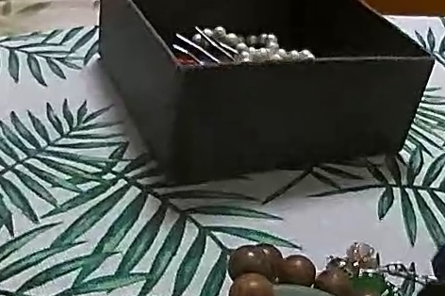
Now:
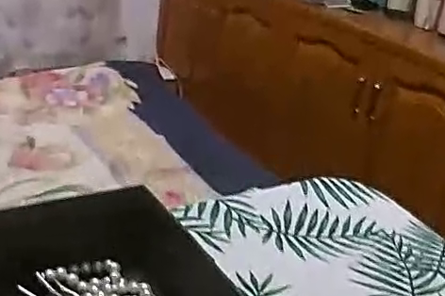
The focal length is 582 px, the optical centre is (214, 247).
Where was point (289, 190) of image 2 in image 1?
[430, 21]
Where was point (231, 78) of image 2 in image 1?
out of view
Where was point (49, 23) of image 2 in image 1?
out of view
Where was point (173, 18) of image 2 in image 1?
out of view
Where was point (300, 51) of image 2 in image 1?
out of view
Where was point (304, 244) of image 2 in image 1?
out of view
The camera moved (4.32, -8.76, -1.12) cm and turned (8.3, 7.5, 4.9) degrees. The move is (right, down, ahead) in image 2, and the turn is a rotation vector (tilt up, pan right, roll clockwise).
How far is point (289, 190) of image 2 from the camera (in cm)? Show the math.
In image 1: (430, 21)
Lens distortion: too large to triangulate
Depth ≈ 50.0 cm
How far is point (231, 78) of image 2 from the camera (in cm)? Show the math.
In image 1: out of view, so can't triangulate
Depth ≈ 195.4 cm
